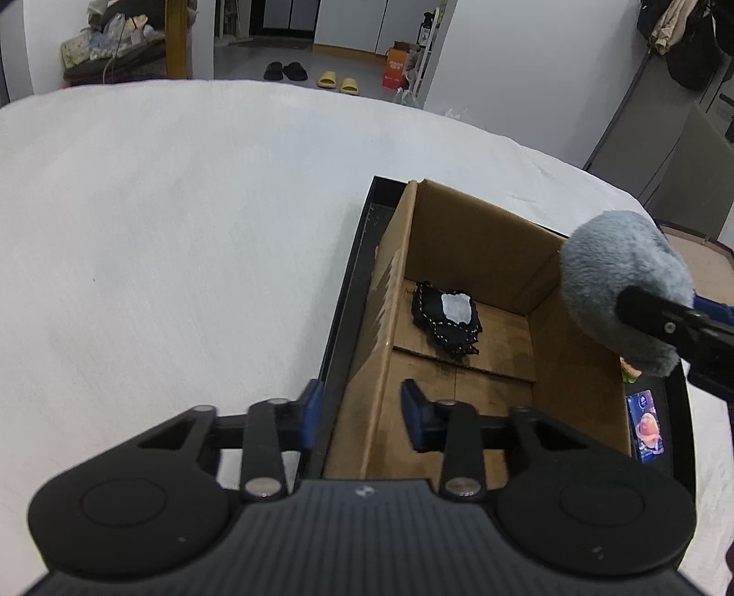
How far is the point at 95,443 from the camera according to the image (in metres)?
0.15

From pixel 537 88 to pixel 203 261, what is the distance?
143.6cm

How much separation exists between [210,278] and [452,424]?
217mm

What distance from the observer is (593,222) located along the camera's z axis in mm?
144

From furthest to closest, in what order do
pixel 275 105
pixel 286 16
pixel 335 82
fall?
pixel 286 16, pixel 335 82, pixel 275 105

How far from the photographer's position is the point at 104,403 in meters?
0.17

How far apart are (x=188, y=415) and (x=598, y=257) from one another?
17.9 centimetres

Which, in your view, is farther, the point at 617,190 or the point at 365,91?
the point at 365,91

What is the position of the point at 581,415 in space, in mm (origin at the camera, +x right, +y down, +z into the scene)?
(131, 68, 167)

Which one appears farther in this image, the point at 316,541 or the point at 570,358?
the point at 570,358

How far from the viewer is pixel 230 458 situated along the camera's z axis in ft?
0.54

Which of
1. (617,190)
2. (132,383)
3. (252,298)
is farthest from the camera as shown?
(617,190)

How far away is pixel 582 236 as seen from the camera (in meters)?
0.15

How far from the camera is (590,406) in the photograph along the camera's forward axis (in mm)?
161

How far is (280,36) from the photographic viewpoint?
83.85 inches

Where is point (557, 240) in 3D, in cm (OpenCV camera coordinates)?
(13.1, -4.2, 20.1)

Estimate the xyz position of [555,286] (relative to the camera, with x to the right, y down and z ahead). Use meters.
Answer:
(0.146, -0.012, 0.230)

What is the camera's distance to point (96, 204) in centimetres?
26.8

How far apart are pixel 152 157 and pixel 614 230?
0.45 m

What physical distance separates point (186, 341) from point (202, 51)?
1.59m

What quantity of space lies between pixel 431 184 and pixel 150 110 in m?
0.49

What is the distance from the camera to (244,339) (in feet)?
0.72

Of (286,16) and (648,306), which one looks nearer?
(648,306)
